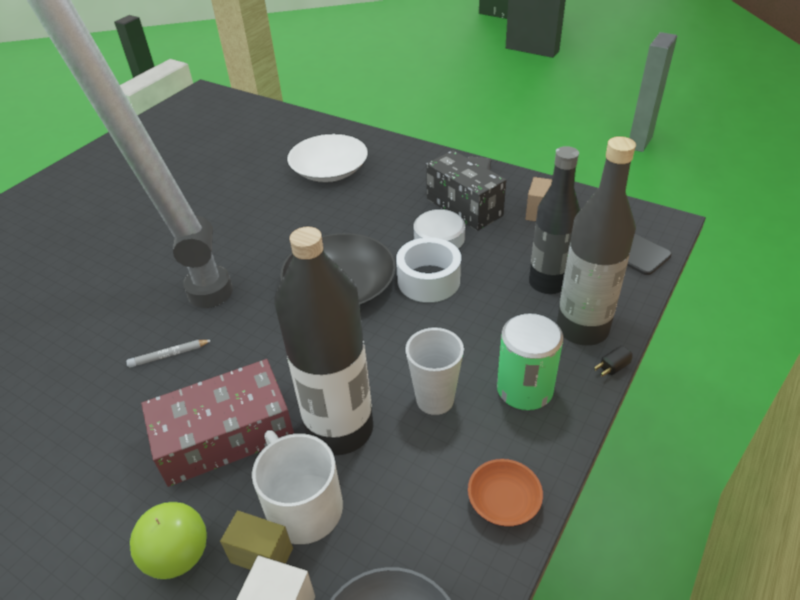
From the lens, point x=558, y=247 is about 95.1 cm away.
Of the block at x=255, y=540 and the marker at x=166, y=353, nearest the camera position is the block.
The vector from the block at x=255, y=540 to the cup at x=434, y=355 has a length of 31.5 cm.
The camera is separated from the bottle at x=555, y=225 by 92.5 cm.
